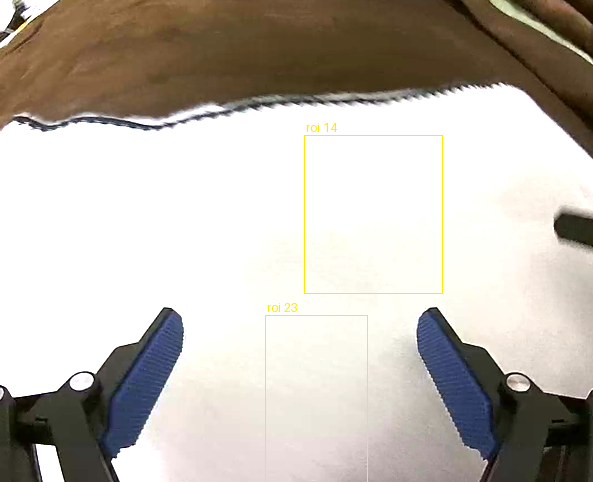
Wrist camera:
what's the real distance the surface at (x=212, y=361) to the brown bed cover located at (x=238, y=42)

Approx. 14.1 inches

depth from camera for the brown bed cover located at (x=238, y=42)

Approx. 13.9 inches

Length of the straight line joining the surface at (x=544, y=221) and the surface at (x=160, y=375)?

Approx. 9.8 inches

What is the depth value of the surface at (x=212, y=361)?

Approx. 5.7 inches

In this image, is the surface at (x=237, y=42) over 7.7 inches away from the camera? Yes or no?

Yes

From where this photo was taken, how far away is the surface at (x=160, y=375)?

Approx. 3.5 inches

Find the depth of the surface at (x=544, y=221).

Approx. 7.8 inches

